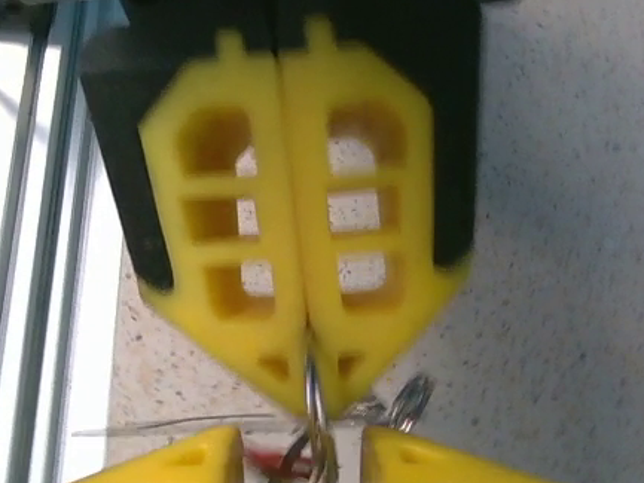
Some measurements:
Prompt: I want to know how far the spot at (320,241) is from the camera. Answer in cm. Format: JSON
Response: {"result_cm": 8.2}

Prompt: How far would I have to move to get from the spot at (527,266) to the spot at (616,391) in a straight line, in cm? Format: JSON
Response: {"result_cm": 8.3}

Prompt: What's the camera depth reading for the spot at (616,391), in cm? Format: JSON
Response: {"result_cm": 32.9}

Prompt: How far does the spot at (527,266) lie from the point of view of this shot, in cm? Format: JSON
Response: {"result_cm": 34.1}

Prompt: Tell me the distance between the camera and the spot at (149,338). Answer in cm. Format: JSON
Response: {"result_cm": 29.5}

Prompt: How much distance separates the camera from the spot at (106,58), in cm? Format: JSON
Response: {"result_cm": 7.5}

